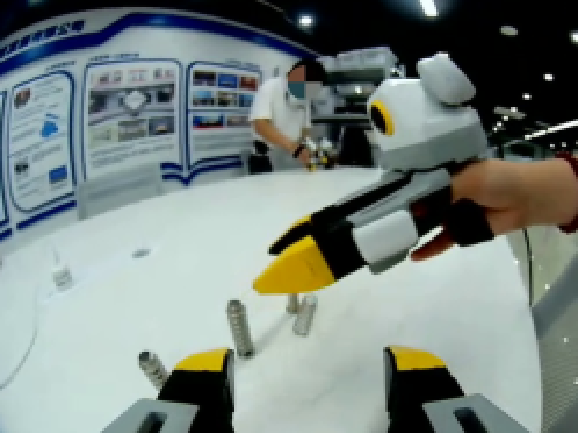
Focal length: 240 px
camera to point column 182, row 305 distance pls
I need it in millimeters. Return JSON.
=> {"value_mm": 244}
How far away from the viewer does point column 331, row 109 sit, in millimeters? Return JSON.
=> {"value_mm": 2434}
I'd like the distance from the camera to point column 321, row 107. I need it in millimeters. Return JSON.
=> {"value_mm": 2510}
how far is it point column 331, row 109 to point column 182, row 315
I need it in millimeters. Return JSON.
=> {"value_mm": 2637}
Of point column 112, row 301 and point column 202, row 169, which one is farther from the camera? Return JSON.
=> {"value": "point column 202, row 169"}
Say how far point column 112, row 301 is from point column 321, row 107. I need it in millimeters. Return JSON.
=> {"value_mm": 2725}
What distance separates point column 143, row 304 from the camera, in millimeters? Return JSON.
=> {"value_mm": 242}
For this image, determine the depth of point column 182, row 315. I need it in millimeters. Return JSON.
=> {"value_mm": 228}
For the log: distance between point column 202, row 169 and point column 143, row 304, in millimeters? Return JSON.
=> {"value_mm": 2232}
